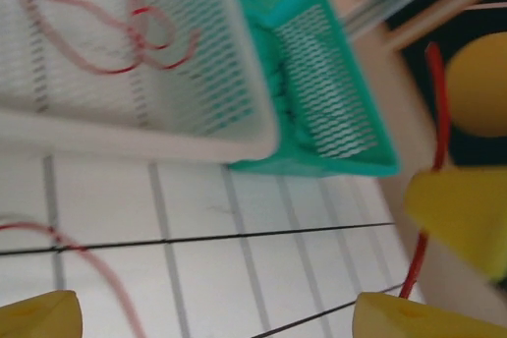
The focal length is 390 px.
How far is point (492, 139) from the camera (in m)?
0.65
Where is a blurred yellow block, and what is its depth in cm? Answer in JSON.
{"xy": [473, 216], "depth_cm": 11.4}
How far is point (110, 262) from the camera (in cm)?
30.3
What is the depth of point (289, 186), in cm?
51.3
